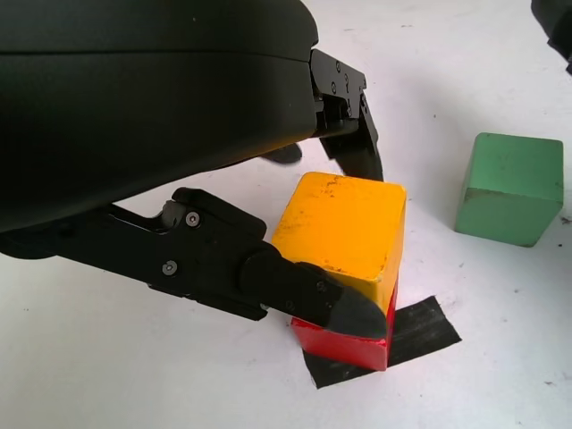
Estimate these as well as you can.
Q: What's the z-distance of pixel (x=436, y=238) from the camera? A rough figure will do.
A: About 0.24 m.
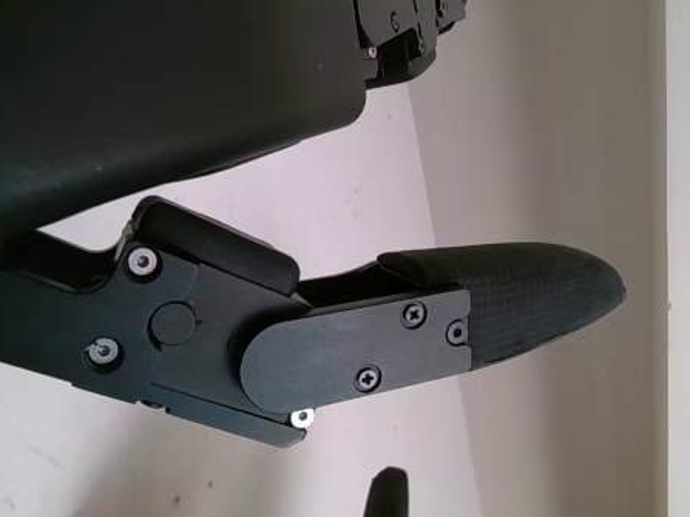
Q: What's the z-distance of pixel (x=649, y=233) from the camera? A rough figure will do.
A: About 0.50 m.
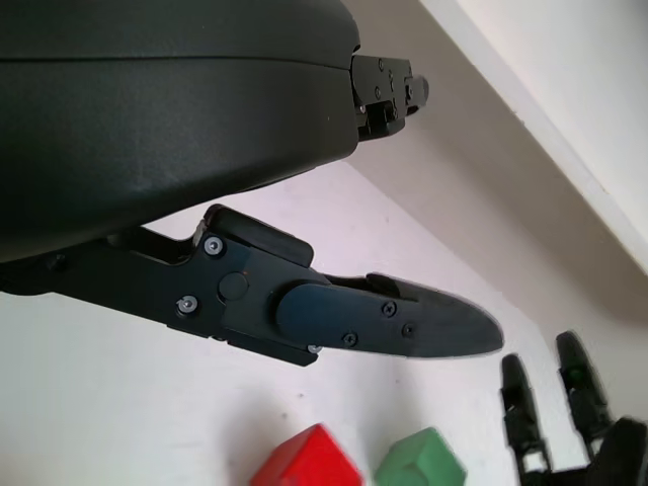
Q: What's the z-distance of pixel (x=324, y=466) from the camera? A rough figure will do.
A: About 0.21 m.
